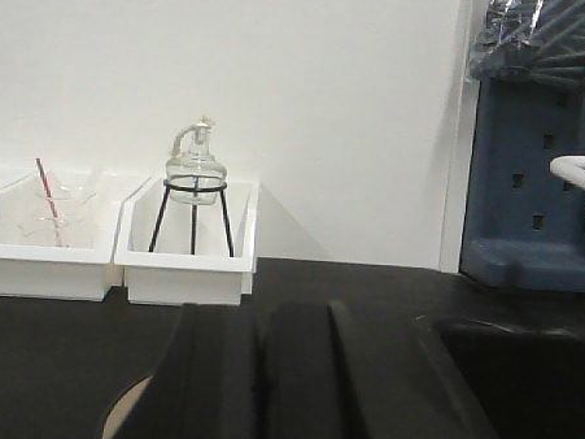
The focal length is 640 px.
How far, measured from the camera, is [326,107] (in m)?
0.890

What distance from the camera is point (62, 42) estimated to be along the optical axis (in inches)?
33.86

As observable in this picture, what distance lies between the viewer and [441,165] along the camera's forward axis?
91.3 cm

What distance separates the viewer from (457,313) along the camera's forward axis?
0.778 m

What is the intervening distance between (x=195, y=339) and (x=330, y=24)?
0.817 m

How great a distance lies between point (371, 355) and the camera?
9.8 centimetres

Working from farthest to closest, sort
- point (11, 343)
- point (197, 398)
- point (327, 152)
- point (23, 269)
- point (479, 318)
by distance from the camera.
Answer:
1. point (327, 152)
2. point (479, 318)
3. point (23, 269)
4. point (11, 343)
5. point (197, 398)

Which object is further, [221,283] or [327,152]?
[327,152]

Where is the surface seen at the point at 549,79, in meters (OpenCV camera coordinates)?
(0.316, -0.173, 0.806)

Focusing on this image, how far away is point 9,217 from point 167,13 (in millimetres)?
340

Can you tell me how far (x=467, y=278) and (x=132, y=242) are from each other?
18.08 inches

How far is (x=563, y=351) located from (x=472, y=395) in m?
0.208

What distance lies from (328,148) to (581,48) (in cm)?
33.7

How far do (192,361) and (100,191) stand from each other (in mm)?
838

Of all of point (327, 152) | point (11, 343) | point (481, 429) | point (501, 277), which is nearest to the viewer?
point (481, 429)

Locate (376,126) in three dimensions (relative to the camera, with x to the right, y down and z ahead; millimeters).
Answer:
(117, -130, 898)

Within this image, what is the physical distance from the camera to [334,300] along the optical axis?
0.793 m

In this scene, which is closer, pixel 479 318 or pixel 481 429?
pixel 481 429

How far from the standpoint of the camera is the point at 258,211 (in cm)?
92.4

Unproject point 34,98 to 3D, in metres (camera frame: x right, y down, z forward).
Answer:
(-0.360, -0.169, 0.878)

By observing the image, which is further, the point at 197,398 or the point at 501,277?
the point at 501,277

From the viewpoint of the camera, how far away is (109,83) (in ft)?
2.871

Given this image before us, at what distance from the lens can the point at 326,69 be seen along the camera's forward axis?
2.880 feet
